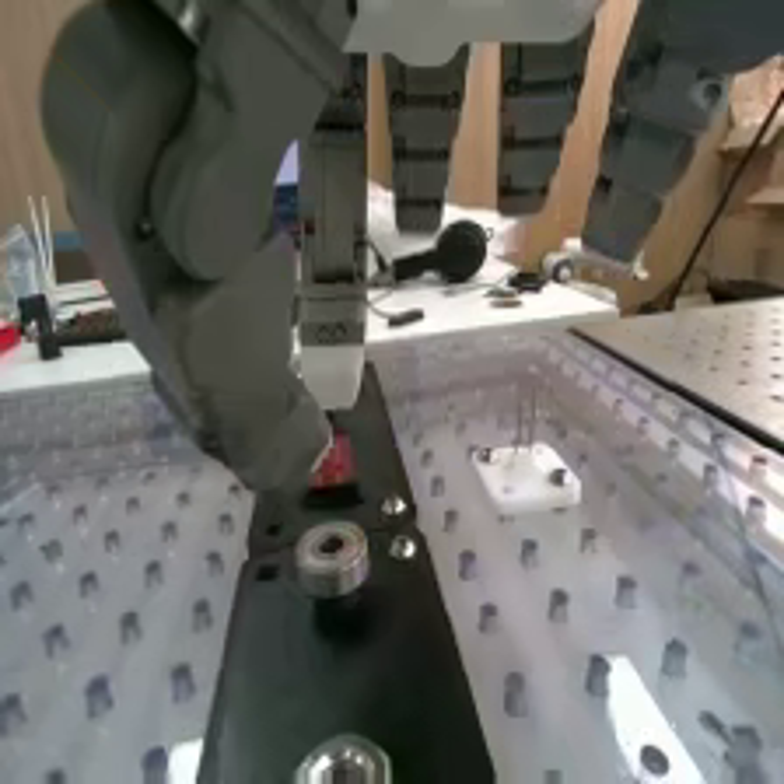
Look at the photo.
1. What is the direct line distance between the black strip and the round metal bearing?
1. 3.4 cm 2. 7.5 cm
1.
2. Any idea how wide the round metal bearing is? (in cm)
2.3 cm
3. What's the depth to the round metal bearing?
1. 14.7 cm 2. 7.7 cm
1.
